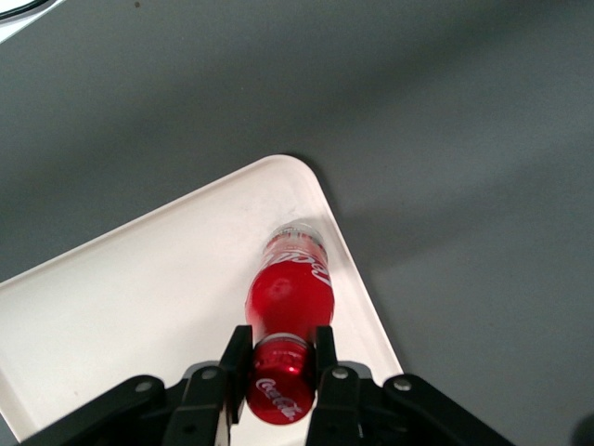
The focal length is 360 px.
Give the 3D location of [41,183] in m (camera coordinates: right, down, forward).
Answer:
(-0.228, -0.035, 0.311)

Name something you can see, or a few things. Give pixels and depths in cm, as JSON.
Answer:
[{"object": "coke bottle", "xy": [289, 293], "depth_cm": 18.7}, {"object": "tray", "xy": [140, 289], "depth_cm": 32.3}]

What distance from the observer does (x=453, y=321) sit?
0.322 m

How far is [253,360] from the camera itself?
138 mm

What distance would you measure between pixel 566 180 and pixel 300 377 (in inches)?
11.61

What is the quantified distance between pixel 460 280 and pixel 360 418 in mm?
255

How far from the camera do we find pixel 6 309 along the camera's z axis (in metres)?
0.330

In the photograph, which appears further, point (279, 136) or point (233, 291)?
point (233, 291)

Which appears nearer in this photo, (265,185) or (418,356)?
(265,185)

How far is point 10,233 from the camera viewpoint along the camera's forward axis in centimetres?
31.9

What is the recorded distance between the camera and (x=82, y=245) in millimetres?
319

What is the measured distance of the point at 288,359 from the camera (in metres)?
0.134

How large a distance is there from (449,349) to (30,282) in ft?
1.282

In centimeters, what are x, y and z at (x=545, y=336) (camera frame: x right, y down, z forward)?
(22.2, 10.3, 32.3)

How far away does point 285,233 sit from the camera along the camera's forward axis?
0.918 ft

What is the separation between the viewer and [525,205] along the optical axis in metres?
0.303

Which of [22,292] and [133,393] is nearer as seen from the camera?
[133,393]

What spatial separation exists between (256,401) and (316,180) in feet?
0.653
